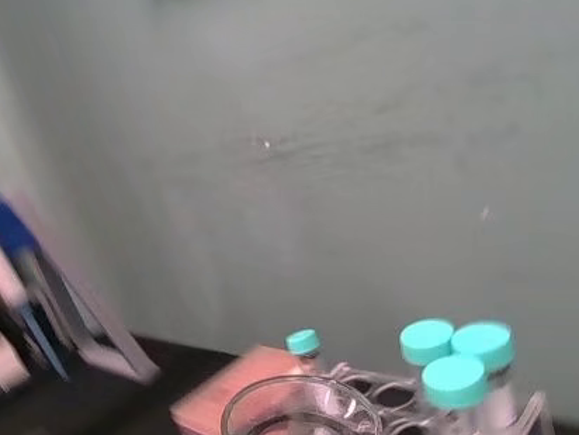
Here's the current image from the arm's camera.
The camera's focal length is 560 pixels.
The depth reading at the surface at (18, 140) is 143 cm.
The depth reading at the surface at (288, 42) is 77 cm.
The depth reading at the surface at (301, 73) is 78 cm.
